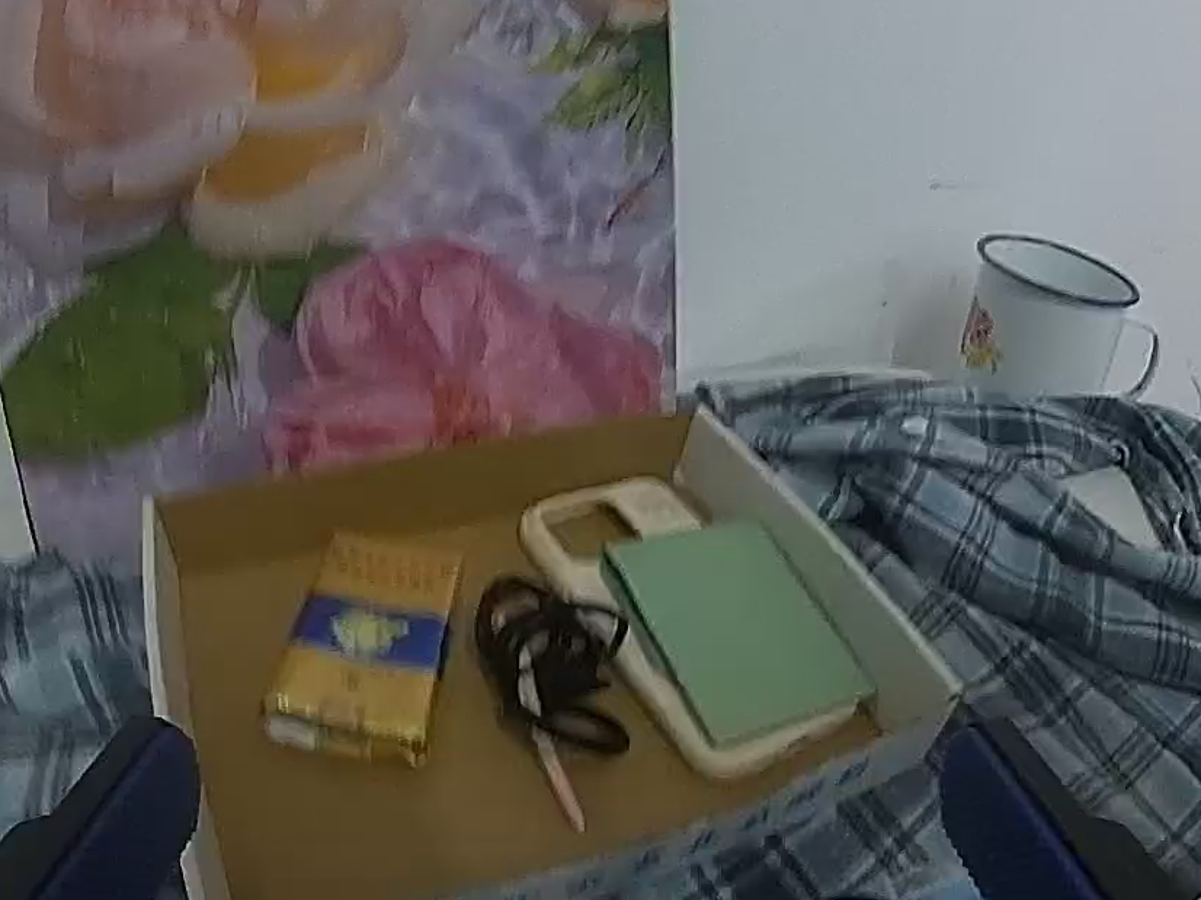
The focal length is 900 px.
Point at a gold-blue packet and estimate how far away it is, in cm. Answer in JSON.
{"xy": [362, 653], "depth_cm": 28.5}
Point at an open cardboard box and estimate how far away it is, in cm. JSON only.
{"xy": [573, 886], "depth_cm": 22.0}
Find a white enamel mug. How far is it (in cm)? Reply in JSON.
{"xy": [1046, 319], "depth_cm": 43.9}
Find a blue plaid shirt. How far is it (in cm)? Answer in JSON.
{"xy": [1155, 617], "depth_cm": 32.2}
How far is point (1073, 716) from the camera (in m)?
0.299
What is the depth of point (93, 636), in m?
0.284
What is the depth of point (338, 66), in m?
0.311
